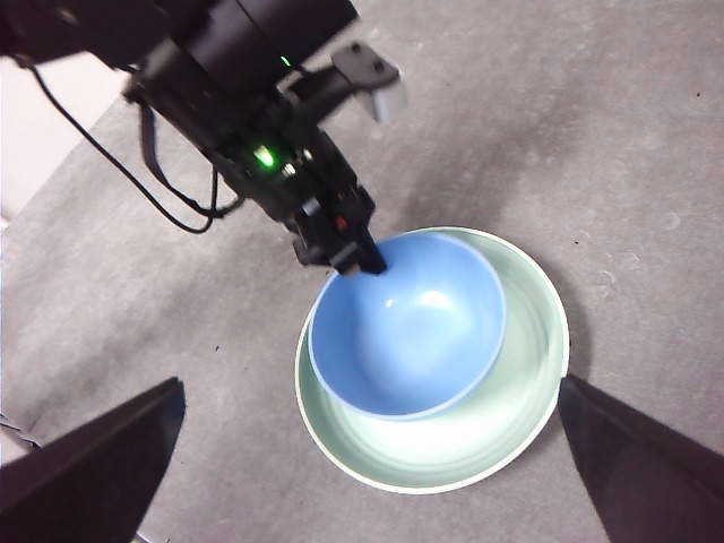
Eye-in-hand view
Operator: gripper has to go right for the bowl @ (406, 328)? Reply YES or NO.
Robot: YES
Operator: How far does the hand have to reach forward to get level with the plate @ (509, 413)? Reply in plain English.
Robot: Along the tool axis, the plate @ (509, 413) sits beyond the tool tip by 17.6 centimetres.
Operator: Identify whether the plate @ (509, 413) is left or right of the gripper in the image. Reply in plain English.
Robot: Relative to the gripper, the plate @ (509, 413) is on the right.
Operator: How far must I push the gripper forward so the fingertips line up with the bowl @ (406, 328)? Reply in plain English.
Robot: Looking down the gripper's axis, the fingertips are behind the bowl @ (406, 328) by 24.0 centimetres.
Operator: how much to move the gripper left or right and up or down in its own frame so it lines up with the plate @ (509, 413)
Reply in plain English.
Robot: The sideways and vertical offset from the gripper's axis to the plate @ (509, 413) is 9.1 centimetres to the right and 13.9 centimetres down.
